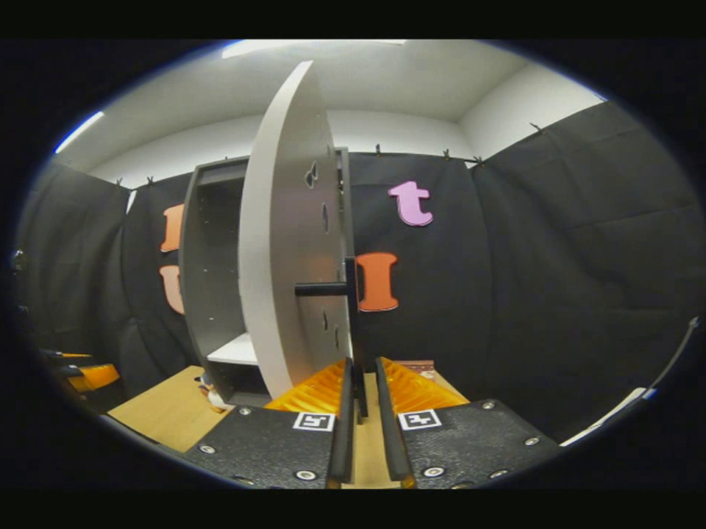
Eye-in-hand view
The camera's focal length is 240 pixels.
* **depth at point (432, 178) (cm):** 113
* **point (508, 317) range from camera (cm):** 96
* **distance from camera to point (468, 250) (cm):** 108
